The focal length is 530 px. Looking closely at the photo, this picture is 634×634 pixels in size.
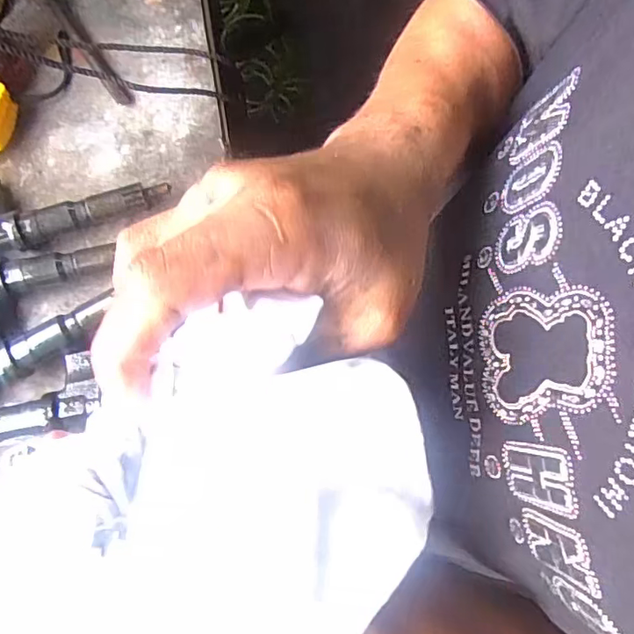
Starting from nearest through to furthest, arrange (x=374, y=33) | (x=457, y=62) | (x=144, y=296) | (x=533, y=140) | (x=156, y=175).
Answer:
(x=144, y=296) < (x=533, y=140) < (x=457, y=62) < (x=156, y=175) < (x=374, y=33)

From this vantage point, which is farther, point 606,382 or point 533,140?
point 533,140

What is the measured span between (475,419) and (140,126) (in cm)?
36.0

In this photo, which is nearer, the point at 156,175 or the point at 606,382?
the point at 606,382

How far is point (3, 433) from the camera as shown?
35.1cm

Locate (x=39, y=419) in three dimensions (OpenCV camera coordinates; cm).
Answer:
(-19.2, 7.1, 35.2)

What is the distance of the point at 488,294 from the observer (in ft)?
0.72

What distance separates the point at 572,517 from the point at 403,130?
0.15 meters

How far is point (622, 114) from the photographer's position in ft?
0.57

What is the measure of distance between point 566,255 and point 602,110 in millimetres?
48

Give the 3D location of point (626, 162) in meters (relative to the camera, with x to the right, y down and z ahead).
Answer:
(0.093, -0.046, 0.167)

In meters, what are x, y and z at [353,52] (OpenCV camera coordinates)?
(0.093, -0.694, 1.412)

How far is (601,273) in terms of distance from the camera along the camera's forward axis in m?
0.17

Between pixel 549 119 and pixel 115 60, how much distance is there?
0.38 metres

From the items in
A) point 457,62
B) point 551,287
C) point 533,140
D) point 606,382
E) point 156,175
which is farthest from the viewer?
point 156,175

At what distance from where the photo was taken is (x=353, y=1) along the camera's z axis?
1.32 metres

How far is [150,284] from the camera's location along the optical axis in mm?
130

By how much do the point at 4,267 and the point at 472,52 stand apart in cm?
33.7

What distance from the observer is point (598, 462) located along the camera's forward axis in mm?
165

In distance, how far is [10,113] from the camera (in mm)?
415

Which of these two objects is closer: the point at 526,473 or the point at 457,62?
the point at 526,473

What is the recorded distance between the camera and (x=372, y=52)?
1425mm

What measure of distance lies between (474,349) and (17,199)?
37.9 centimetres
